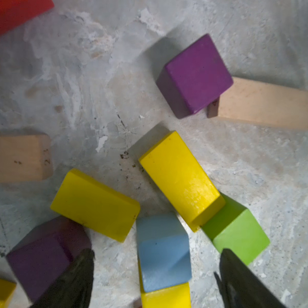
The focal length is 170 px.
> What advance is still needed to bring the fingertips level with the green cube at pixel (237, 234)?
Roughly 1.2 centimeters.
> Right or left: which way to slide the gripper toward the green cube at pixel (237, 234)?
Right, as far as I can tell.
